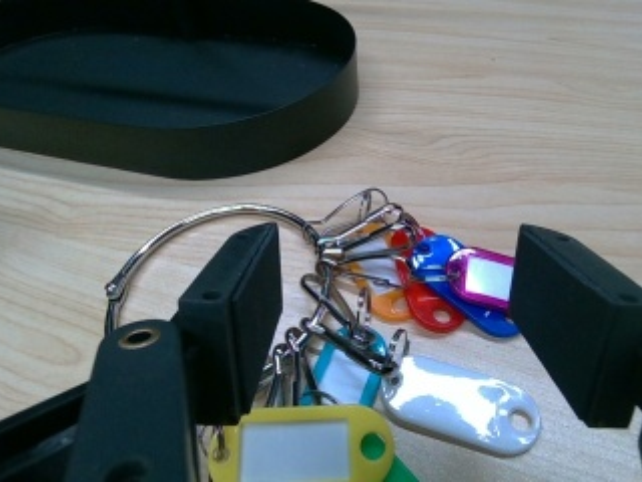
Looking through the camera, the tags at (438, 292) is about 15.0 cm away.
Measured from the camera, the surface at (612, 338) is 6.4 cm away.
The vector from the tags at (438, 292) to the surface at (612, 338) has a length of 8.6 cm.
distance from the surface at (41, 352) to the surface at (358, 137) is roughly 16.7 cm
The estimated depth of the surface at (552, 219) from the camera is 17.7 cm.
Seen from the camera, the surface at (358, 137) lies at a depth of 23.2 cm.
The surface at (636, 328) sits 6.3 cm from the camera.
